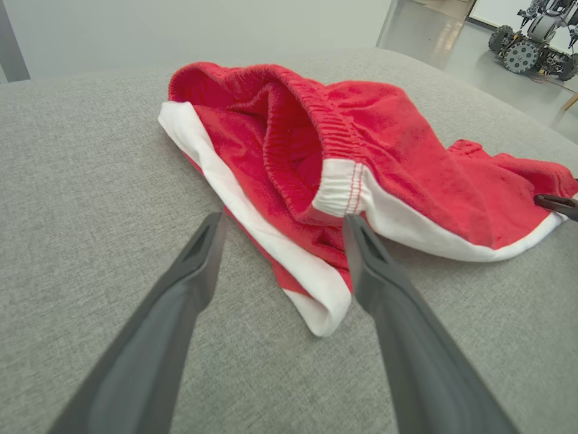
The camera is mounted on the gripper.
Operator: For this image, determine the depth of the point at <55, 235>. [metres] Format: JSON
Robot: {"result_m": 0.141}
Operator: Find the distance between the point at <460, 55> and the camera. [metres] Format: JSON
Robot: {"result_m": 2.273}
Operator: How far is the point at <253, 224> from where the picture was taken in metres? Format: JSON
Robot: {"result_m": 0.148}
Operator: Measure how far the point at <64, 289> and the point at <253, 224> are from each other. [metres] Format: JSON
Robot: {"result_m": 0.091}
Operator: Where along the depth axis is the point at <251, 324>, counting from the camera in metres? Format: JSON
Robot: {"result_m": 0.136}
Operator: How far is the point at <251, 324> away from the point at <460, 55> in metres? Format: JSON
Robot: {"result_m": 2.853}
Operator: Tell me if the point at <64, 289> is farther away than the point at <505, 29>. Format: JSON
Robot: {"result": false}
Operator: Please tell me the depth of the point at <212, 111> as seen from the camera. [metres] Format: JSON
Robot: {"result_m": 0.180}
